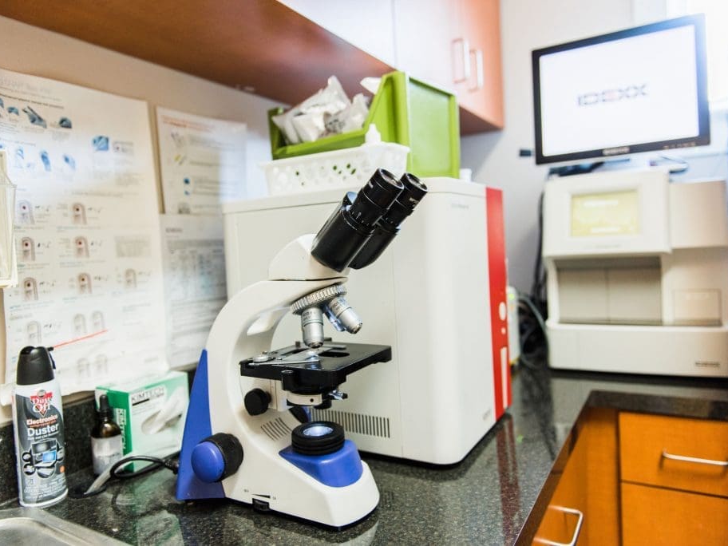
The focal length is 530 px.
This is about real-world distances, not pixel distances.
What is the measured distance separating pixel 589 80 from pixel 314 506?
51.8 inches

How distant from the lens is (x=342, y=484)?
2.35 ft

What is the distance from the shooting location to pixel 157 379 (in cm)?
100

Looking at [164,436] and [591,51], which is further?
[591,51]

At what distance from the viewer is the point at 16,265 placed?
2.62 feet

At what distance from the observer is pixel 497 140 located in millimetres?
1954

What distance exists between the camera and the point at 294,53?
1.04 metres

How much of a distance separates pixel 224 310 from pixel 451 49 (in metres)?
1.02

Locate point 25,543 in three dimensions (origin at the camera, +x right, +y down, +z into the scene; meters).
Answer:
(-0.48, 0.39, 0.75)

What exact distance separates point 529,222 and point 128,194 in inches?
54.1

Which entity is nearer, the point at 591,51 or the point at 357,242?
the point at 357,242

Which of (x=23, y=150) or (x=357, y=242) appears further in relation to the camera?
(x=23, y=150)

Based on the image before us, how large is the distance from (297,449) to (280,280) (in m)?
0.24

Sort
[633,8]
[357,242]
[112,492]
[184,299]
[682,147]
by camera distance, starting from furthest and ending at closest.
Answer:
[633,8], [682,147], [184,299], [112,492], [357,242]

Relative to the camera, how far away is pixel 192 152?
1.15 m

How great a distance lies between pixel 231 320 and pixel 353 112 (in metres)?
0.46

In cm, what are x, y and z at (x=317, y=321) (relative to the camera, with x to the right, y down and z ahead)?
(-6, 6, 71)

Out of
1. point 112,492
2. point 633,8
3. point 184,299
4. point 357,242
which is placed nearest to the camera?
point 357,242

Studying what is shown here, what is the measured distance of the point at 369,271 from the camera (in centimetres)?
89

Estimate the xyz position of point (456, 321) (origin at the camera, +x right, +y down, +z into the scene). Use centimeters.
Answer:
(15, 8, 88)

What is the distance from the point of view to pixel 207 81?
47.6 inches

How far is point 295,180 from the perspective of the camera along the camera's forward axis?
0.98 meters

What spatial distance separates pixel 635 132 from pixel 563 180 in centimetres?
22
